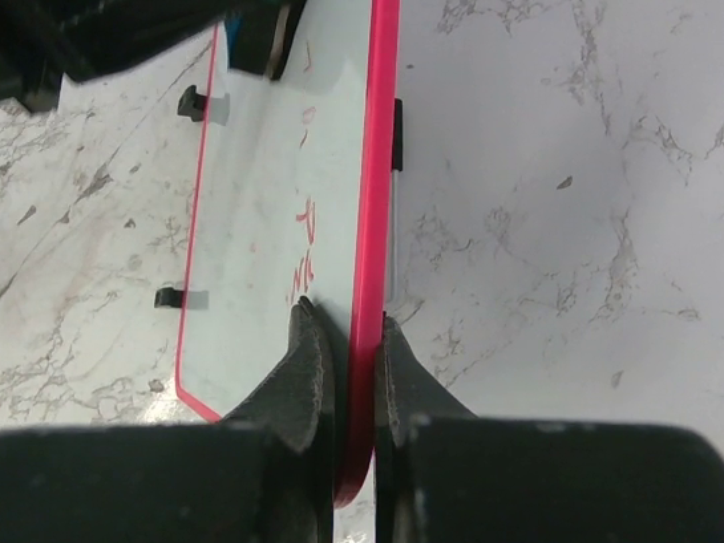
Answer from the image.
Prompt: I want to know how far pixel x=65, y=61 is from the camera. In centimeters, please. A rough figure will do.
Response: 17 centimeters.

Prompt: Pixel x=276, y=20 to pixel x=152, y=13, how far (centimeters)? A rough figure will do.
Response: 4 centimeters.

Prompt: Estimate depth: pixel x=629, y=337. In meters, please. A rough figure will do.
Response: 0.32 meters.

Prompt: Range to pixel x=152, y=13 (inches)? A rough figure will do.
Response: 7 inches.

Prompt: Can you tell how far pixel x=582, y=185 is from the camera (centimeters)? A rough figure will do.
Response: 34 centimeters.

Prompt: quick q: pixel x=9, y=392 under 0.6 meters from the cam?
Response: Yes.

